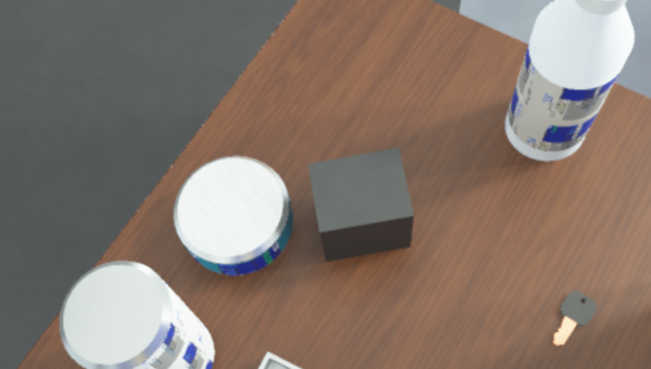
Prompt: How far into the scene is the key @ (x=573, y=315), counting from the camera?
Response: 50.6 cm, roughly.

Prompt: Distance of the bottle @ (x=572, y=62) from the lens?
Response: The depth is 45.5 cm.

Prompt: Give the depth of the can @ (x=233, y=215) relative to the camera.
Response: Somewhere near 52.2 cm.

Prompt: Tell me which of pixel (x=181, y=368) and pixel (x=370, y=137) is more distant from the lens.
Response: My answer is pixel (x=370, y=137).

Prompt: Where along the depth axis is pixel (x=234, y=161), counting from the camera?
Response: 54.1 cm or so.

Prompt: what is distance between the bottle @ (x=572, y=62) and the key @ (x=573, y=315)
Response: Estimated: 17.3 cm.

